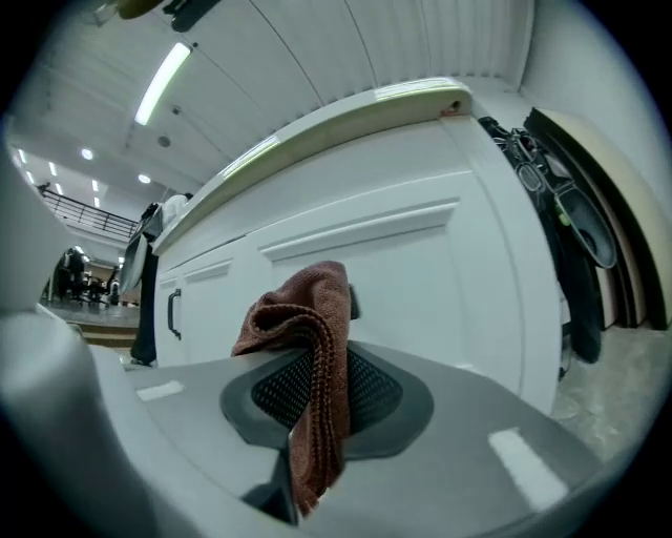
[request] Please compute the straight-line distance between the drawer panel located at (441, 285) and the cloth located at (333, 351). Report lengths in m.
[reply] about 0.102 metres
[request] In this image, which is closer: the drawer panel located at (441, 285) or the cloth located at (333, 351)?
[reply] the cloth
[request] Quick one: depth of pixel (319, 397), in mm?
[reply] about 83 millimetres
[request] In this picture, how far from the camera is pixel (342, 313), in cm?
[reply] about 10.2 centimetres
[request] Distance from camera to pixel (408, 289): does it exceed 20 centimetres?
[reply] nope
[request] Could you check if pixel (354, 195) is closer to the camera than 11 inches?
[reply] yep
